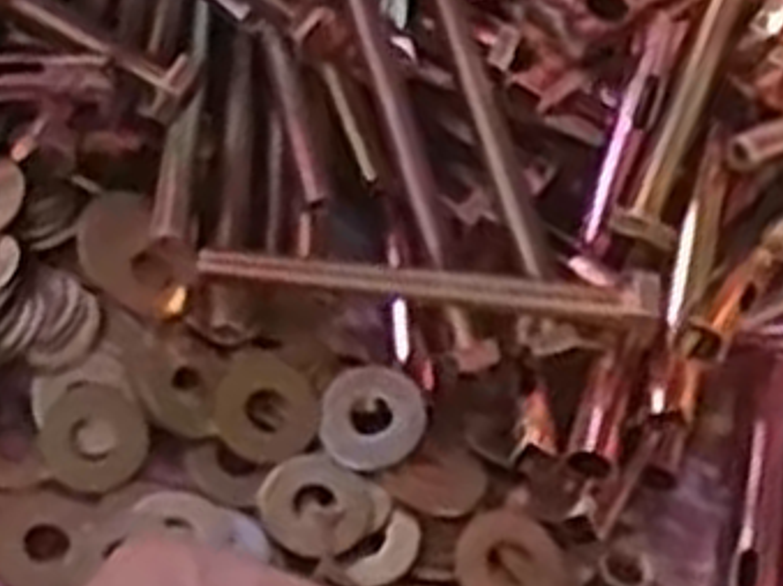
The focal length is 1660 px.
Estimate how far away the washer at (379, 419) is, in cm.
38.9
